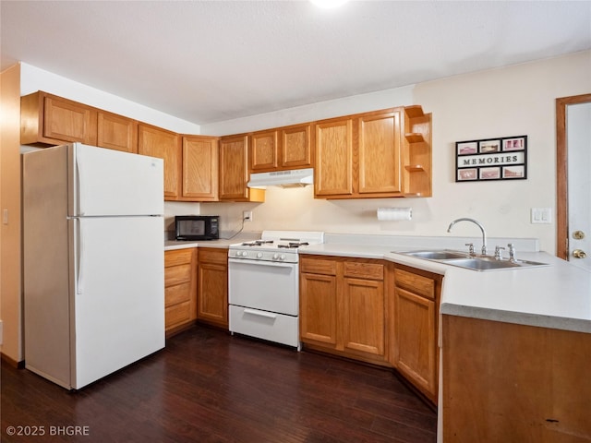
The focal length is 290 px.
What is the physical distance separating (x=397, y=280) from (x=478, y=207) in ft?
3.26

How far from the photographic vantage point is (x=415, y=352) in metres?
1.91

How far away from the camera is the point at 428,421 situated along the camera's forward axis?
1650 mm

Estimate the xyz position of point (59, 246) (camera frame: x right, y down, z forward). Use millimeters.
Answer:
(-1612, 173, 1979)

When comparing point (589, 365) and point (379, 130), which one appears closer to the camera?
point (589, 365)

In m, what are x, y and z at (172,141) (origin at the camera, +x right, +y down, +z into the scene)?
(-1.35, -0.88, 3.18)

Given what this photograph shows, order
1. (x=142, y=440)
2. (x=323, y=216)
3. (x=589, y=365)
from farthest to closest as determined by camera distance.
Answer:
(x=323, y=216)
(x=142, y=440)
(x=589, y=365)

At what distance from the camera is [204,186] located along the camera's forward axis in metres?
3.32

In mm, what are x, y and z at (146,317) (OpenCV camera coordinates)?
(-1209, 775, 2348)

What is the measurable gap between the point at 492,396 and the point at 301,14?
6.61ft

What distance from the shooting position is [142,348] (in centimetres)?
231

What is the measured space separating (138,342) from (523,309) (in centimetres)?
248

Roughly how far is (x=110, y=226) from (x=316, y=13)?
6.41 ft

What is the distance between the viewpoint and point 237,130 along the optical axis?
357 centimetres

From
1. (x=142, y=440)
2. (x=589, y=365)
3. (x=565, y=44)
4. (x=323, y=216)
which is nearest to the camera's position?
(x=589, y=365)

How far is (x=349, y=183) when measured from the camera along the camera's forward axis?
261 centimetres

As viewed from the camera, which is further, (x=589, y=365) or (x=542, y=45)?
(x=542, y=45)

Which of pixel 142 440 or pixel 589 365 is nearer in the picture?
pixel 589 365

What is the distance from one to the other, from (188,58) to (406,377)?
280 centimetres

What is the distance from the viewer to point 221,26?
71.1 inches

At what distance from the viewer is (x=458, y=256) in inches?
86.1

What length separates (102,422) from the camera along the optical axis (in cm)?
164

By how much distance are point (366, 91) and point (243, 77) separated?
1.17 m
